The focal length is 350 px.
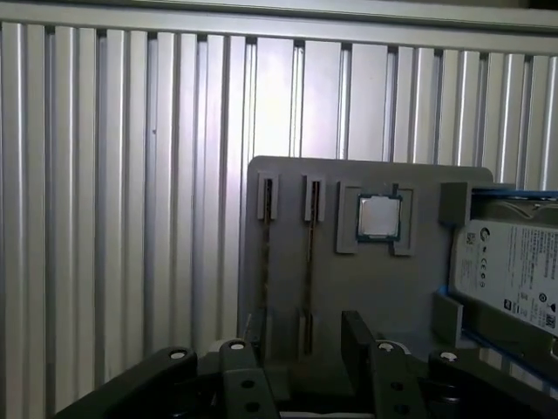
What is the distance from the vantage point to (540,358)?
19.5 centimetres

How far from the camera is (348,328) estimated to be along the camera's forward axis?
0.444 feet

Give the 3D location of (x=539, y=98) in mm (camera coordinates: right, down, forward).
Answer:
(223, -99, 293)

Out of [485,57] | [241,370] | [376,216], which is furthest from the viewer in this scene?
[485,57]

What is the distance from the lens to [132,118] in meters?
0.277

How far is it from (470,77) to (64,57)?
0.333m

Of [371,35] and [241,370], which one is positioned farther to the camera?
[371,35]

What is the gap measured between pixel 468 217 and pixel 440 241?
4.3 centimetres

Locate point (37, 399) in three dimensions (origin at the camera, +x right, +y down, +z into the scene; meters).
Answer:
(-0.204, 0.156, 0.286)

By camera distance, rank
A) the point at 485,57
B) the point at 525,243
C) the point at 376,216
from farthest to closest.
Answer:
the point at 485,57, the point at 376,216, the point at 525,243

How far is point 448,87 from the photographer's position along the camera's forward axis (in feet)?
0.943

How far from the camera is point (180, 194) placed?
28.2cm

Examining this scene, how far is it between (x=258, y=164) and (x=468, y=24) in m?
0.211

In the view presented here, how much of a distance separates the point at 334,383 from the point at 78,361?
0.707 ft

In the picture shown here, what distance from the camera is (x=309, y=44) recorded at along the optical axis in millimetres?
280

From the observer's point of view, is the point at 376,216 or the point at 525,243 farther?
the point at 376,216

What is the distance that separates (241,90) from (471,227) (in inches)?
8.21

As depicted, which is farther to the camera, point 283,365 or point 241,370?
point 283,365

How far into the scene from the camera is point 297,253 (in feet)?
0.925

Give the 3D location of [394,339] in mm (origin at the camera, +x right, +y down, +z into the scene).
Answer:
(94, 102, 280)

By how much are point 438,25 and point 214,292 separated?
294 mm

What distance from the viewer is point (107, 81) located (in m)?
0.274

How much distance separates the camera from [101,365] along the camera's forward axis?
28.7cm
